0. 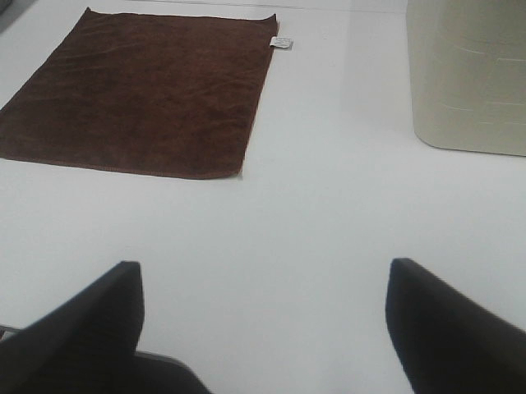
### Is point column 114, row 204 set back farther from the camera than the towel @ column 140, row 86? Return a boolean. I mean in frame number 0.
false

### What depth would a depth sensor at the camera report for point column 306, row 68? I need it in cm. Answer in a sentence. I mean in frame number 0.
I'd say 55.6 centimetres.

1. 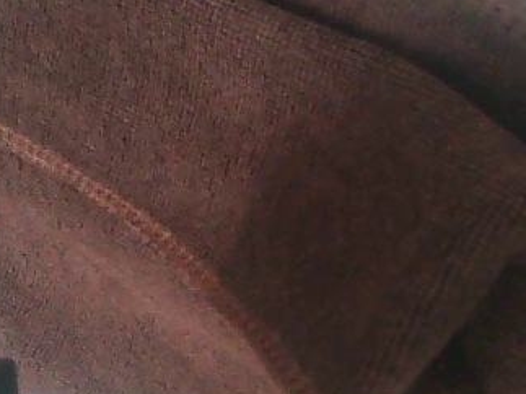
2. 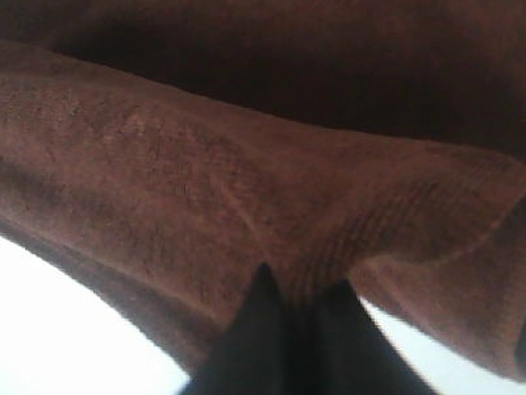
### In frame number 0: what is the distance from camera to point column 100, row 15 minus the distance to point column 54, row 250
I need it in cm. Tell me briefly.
By about 24.7 centimetres.

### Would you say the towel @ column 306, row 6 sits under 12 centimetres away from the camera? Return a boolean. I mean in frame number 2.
false

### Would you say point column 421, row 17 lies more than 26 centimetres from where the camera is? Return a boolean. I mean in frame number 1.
false

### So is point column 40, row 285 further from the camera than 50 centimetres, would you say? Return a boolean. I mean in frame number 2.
false

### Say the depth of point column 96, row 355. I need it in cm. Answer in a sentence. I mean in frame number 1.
It's roughly 19.9 centimetres from the lens.

